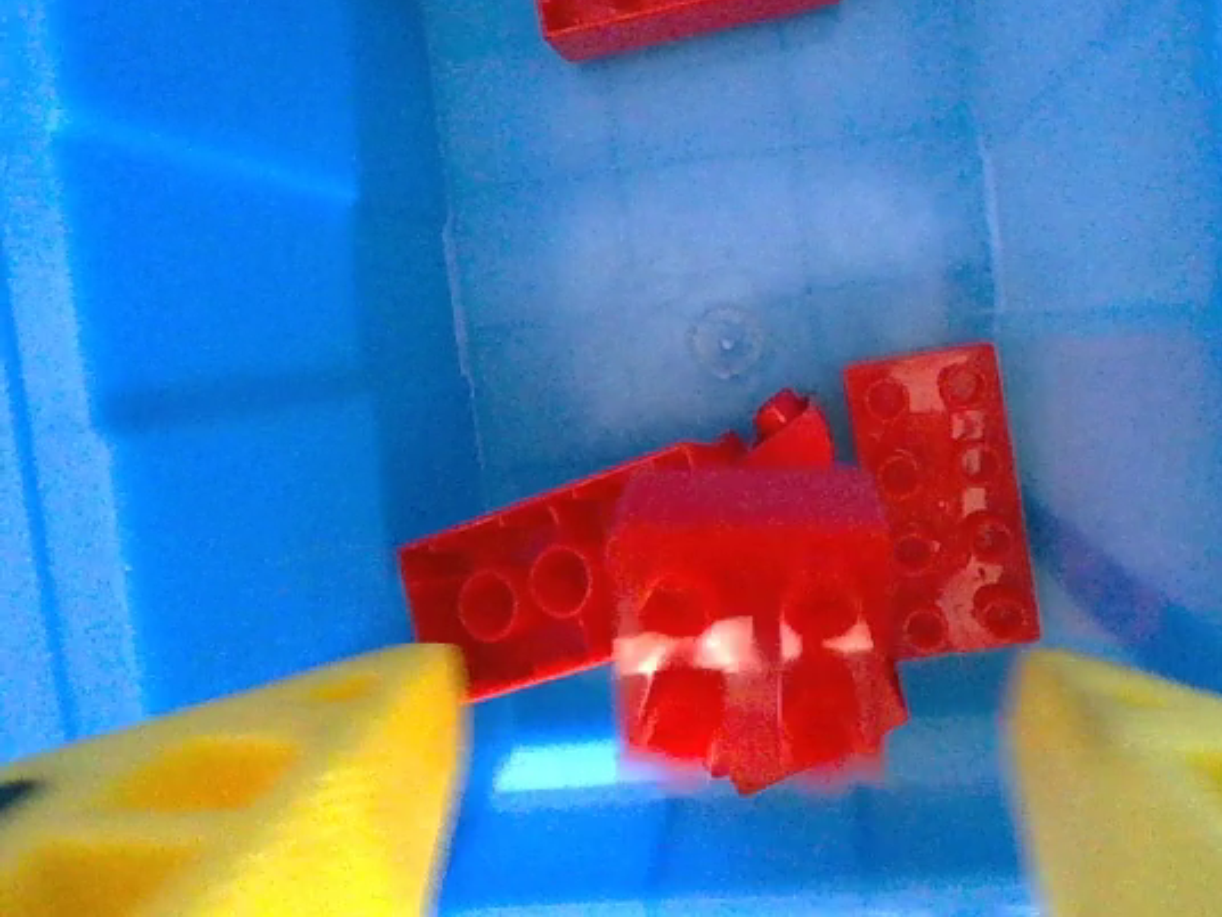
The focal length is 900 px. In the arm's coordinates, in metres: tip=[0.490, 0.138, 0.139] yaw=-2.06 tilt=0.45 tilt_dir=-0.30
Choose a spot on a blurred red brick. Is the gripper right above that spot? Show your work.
Blurred red brick: pixel (753, 621)
Where the gripper would land: (751, 627)
Offset right in the picture ≈ 0.000 m
Offset up in the picture ≈ 0.001 m
Picture right, in the arm's axes = (cos(yaw), sin(yaw)) = (cos(-2.06), sin(-2.06)) = (-0.470, -0.883)
Picture up, in the arm's axes = (-sin(yaw), cos(yaw)) = (0.883, -0.470)
Move = offset right × picture right + offset up × picture up = 0.000 × (-0.470, -0.883) + 0.001 × (0.883, -0.470) = (0.001, 0.000) m
Goal = tip + move = (0.490, 0.138) + (0.001, 0.000) = (0.491, 0.138) m
Distance to move = √(0.001² + 0.000²) = 0.001 m
Lined up (within 0.02 m)? 0.001 < 0.02, so yes
